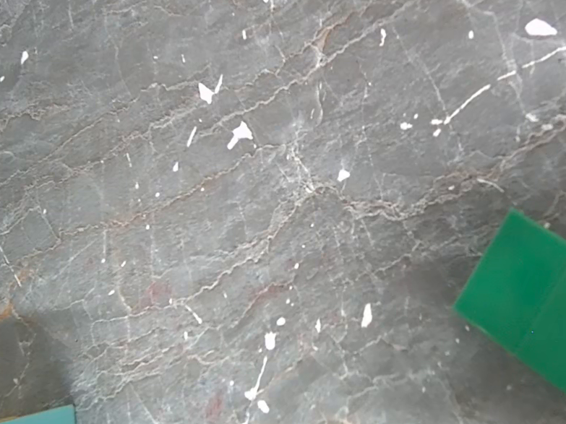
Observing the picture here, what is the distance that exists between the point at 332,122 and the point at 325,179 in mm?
19

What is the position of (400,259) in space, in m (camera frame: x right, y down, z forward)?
(0.039, 0.014, 0.154)

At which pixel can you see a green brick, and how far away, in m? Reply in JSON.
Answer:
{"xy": [552, 301], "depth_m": 0.117}

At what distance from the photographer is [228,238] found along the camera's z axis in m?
0.19

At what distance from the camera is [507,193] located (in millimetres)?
140

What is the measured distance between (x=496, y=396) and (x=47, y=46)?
0.24m

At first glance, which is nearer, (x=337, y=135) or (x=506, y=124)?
(x=506, y=124)

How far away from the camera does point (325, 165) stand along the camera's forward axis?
171 mm

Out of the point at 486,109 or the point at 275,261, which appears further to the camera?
the point at 275,261

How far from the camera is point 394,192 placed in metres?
0.16

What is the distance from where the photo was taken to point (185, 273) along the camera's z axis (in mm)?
195

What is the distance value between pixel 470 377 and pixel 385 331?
2.9 centimetres

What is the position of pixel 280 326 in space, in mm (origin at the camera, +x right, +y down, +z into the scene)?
(1, 37, 172)

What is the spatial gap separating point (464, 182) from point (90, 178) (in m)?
0.16

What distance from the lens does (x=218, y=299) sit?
18.6cm

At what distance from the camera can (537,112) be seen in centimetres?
13.8

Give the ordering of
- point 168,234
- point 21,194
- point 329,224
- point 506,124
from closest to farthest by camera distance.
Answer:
1. point 506,124
2. point 329,224
3. point 168,234
4. point 21,194

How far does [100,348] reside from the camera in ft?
0.69
